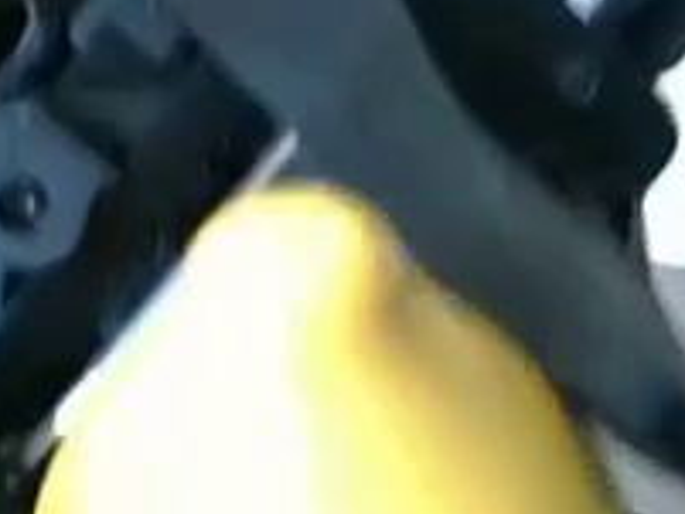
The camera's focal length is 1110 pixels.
1. Camera distance of the spot at pixel <39, 382>?
0.146 m
2. The spot at pixel <83, 137> is further than the spot at pixel <158, 430> by how much?
0.078 m
3. Which of the spot at pixel <465, 165> or the spot at pixel <206, 311> is the shorter distance from the camera?
the spot at pixel <206, 311>
4. Is the separation between the spot at pixel <148, 66> and the camera under 0.06 m? Write 1 for yes and 0 for no.
0
5. The spot at pixel <161, 396> — depth?
0.065 m
6. How far apart, point to point, are the spot at pixel <206, 311> and the spot at pixel <465, 165>?
0.035 m
7. I want to know how far the spot at pixel <39, 382> is from the spot at pixel <161, 396>.
0.087 m
